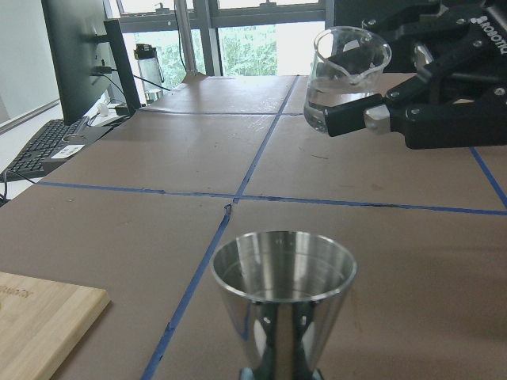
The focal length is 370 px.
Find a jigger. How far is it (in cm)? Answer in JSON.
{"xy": [293, 306], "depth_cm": 18.3}
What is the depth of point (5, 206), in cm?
63.3
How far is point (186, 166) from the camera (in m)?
0.715
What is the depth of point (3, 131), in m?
1.289
